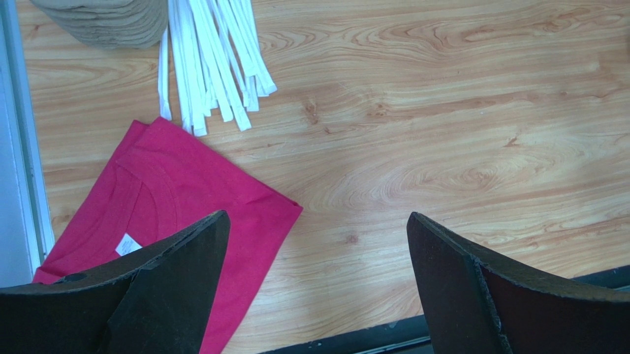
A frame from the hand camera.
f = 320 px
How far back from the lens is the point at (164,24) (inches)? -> 13.6 inches
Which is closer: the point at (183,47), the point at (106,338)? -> the point at (106,338)
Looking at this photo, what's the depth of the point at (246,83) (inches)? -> 15.6 inches
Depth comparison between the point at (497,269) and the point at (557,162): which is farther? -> the point at (557,162)
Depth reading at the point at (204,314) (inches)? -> 4.7 inches
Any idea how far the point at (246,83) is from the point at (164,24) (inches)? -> 4.2 inches
